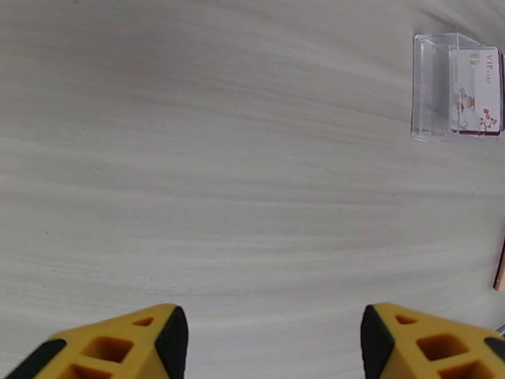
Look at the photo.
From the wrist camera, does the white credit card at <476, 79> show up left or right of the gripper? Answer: right
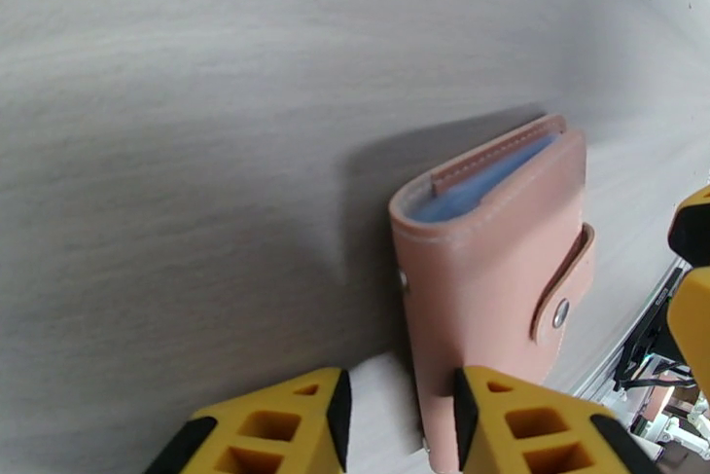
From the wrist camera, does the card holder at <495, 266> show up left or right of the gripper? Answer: right
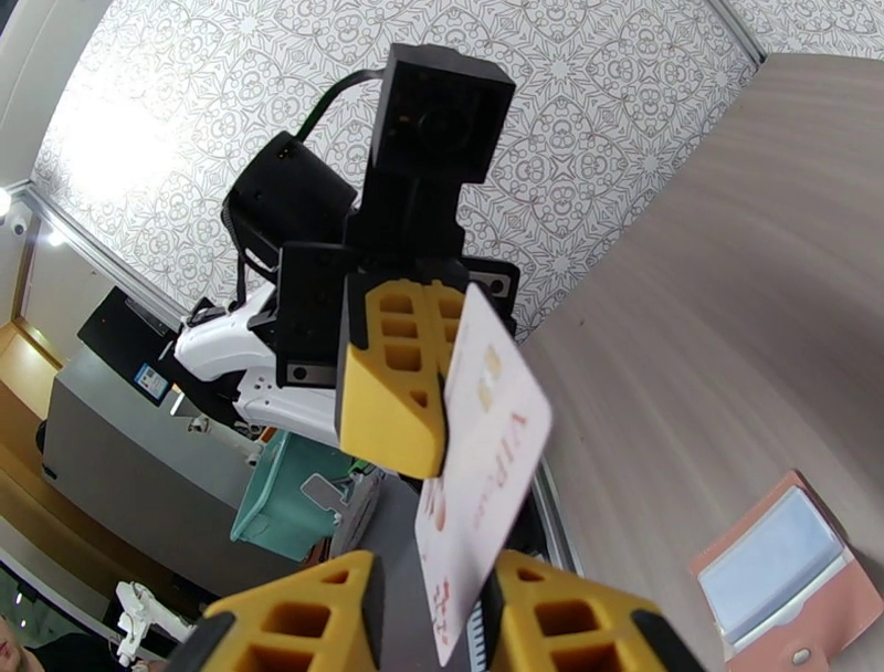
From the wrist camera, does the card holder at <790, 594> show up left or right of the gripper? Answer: right
